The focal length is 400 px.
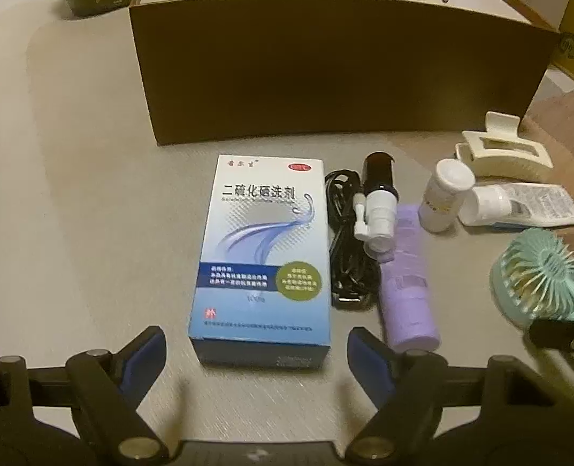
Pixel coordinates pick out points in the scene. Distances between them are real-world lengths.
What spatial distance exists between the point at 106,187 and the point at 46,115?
0.138 meters

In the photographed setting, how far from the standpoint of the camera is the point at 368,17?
23.2 cm

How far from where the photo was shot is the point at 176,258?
0.785 feet

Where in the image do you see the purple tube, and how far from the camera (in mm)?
(409, 283), 210 mm

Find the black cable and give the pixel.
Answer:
[345,240]

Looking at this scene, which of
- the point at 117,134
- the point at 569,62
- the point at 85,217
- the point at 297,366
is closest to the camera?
the point at 297,366

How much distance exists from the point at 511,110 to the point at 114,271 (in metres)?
0.356

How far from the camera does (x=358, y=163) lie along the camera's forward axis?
298 mm

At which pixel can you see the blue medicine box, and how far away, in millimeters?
(264, 256), 196 millimeters

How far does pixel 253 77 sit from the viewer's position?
0.853 feet

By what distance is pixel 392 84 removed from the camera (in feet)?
0.925

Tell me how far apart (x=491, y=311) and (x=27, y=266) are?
309 mm

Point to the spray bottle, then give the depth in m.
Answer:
(377,202), 0.235 m

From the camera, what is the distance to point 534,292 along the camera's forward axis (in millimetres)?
209

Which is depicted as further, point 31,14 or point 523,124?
point 31,14

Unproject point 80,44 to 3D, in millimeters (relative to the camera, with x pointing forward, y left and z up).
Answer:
(408, 252, 238)

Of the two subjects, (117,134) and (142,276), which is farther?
(117,134)

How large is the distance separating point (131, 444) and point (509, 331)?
0.236 meters

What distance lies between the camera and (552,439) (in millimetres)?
54

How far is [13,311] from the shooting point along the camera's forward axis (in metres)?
0.209

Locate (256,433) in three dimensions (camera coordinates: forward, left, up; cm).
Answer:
(18.2, 1.4, -10.0)
